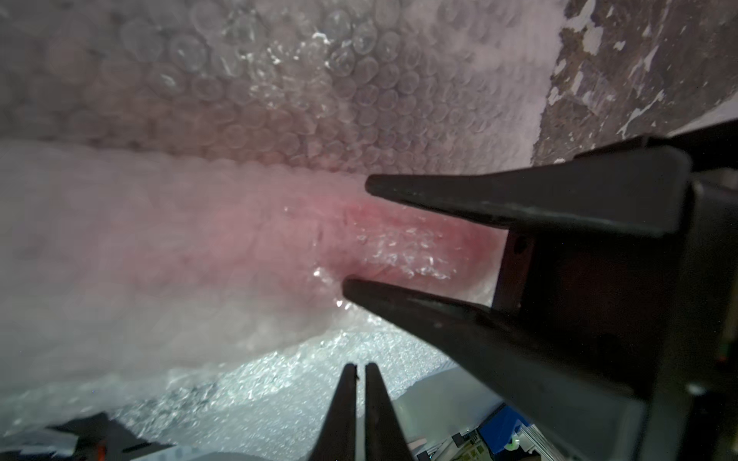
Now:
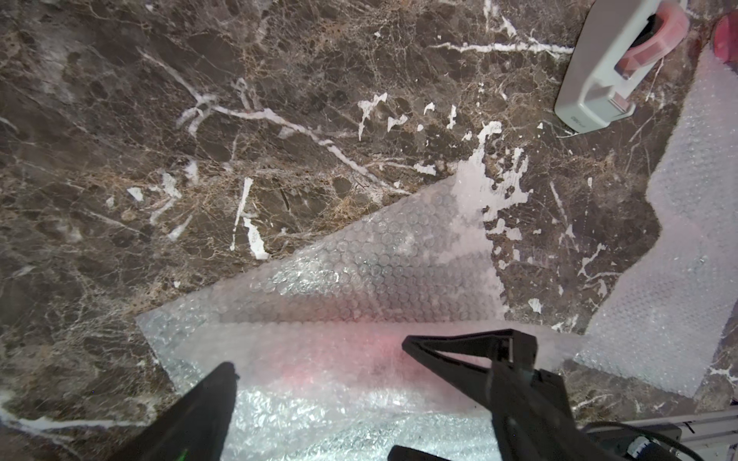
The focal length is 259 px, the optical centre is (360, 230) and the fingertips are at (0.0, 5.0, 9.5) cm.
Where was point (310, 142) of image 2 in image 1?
out of view
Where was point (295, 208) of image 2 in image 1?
out of view
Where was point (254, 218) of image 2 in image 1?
out of view
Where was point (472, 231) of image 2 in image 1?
[544, 11]
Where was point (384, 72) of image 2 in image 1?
out of view
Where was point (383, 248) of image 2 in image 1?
[388, 3]
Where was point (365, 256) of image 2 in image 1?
[347, 11]
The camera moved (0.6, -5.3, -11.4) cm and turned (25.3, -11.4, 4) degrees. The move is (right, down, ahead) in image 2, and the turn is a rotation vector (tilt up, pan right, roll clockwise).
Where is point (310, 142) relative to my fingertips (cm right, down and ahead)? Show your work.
Same point in image 1: out of view, so can't triangulate
Depth ≈ 21.0 cm
Right of the camera ≈ -4.0 cm
Down from the camera ≈ -6.6 cm
From the fingertips = (right, down, depth) - fingertips = (-4.0, -6.6, 21.0) - (0.0, 5.0, 9.5) = (-4.0, -11.6, 11.5) cm
Would the fingertips close on that exact spot? no
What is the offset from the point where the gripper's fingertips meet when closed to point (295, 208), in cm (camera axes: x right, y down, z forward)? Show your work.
Same point in image 1: out of view, so can't triangulate
Depth ≈ 21.4 cm
Right of the camera = (x - centre x) · depth / focal length = (295 - 360) · 21.4 / 259 = -5.4 cm
Down from the camera = (y - centre y) · depth / focal length = (208 - 230) · 21.4 / 259 = -1.8 cm
From the fingertips = (right, down, depth) - fingertips = (-5.4, -1.8, 21.4) - (0.0, 5.0, 9.5) = (-5.4, -6.8, 11.9) cm
Would the fingertips close on that exact spot? no
